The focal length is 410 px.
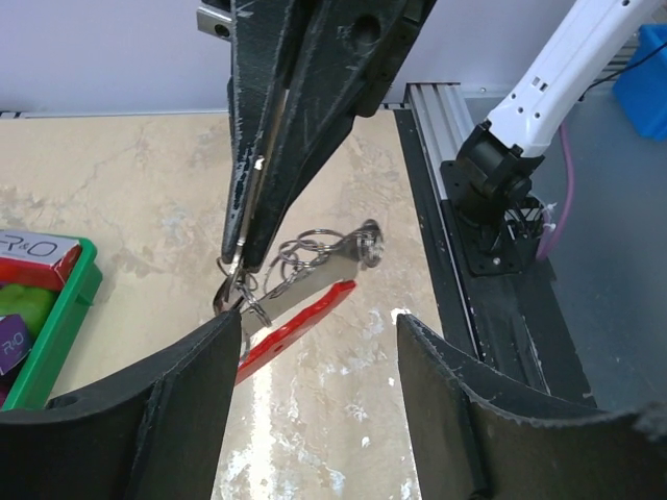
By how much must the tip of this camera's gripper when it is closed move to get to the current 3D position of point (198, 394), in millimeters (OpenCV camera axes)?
(-27, 11, -47)

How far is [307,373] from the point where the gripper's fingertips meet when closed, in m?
0.333

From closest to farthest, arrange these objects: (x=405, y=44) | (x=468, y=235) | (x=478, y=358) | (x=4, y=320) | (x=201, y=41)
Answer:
1. (x=405, y=44)
2. (x=4, y=320)
3. (x=478, y=358)
4. (x=468, y=235)
5. (x=201, y=41)

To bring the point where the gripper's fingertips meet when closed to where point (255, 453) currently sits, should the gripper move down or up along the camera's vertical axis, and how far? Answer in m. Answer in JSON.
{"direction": "down", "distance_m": 0.181}

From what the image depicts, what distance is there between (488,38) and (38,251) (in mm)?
715

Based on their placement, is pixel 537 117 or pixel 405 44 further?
pixel 537 117

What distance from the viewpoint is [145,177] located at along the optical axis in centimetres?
60.4

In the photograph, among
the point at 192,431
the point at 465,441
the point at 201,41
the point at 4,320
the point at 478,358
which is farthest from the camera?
the point at 201,41

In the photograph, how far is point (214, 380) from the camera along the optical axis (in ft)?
0.372

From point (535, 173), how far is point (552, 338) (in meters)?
0.273

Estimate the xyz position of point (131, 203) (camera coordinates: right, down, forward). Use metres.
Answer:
(-0.297, -0.071, 0.576)

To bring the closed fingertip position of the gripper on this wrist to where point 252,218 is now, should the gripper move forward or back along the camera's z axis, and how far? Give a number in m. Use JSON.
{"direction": "back", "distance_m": 0.023}

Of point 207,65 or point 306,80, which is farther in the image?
point 207,65

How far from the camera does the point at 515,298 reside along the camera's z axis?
51.3 cm

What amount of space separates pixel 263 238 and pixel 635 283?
0.575 metres

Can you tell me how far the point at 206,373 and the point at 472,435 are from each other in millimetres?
71

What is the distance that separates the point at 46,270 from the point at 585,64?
574 millimetres

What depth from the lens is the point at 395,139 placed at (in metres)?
0.669

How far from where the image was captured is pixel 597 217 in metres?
0.585

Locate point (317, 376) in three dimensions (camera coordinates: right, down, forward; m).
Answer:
(-0.026, 0.139, 0.458)

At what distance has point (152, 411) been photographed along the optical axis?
0.076 metres

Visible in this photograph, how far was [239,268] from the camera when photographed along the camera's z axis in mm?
134

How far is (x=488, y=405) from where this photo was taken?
0.069 meters

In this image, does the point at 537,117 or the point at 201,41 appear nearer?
the point at 537,117

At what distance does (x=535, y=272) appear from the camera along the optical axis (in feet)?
1.747

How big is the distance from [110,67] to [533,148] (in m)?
0.650

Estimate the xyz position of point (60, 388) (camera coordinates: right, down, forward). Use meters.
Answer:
(-0.306, 0.148, 0.441)
